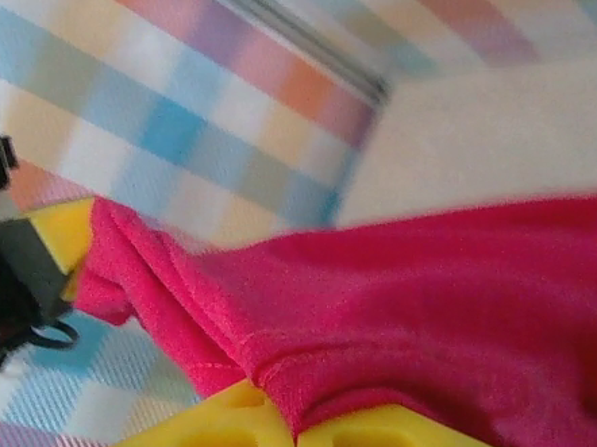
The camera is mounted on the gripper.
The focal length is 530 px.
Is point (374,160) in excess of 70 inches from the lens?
no
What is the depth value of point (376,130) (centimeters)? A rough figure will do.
90
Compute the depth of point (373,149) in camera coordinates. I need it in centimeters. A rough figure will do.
88
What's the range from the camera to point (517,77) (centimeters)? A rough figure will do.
68
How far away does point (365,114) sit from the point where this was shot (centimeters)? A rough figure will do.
98
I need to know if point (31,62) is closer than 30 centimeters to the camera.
no
